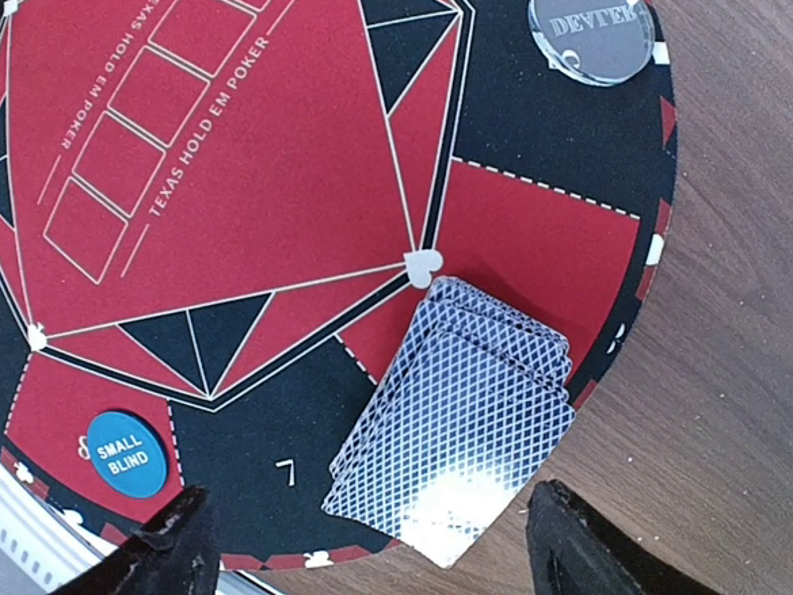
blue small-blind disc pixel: (125, 454)
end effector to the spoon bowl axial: Not in view
